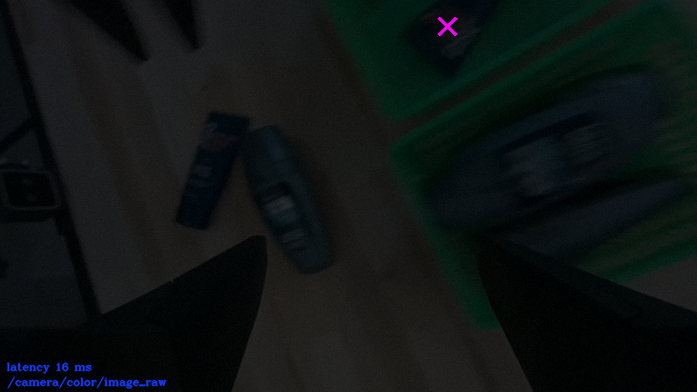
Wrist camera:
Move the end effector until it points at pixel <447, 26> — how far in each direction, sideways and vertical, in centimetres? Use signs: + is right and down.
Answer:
5.5, -7.8
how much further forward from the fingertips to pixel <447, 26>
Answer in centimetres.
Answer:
16.3
